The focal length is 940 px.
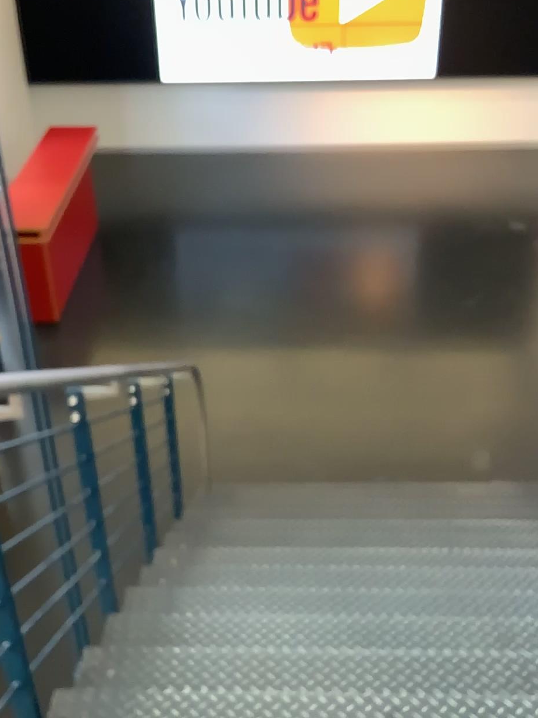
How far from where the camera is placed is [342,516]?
4622 millimetres

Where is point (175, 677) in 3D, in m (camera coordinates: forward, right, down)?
(2.42, -0.24, 0.83)

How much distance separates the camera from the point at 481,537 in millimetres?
4184

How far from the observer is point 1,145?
2.21 meters

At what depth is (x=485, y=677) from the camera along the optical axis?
240 centimetres

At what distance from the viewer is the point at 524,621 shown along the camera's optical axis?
9.46 feet

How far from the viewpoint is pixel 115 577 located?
11.2 ft

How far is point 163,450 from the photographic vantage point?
4302mm

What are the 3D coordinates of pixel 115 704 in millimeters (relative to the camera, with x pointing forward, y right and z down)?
(2250, -374, 840)

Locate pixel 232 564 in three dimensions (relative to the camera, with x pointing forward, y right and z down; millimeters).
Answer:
(3775, -145, 831)

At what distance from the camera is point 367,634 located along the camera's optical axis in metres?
2.77

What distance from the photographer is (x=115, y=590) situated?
3321mm
